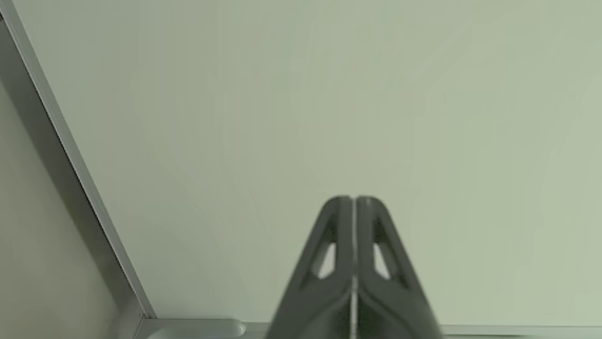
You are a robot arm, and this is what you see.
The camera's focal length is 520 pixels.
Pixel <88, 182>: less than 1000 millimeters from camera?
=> yes
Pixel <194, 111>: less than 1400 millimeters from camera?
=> yes
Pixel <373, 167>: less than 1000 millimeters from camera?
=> yes
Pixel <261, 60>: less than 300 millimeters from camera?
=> no
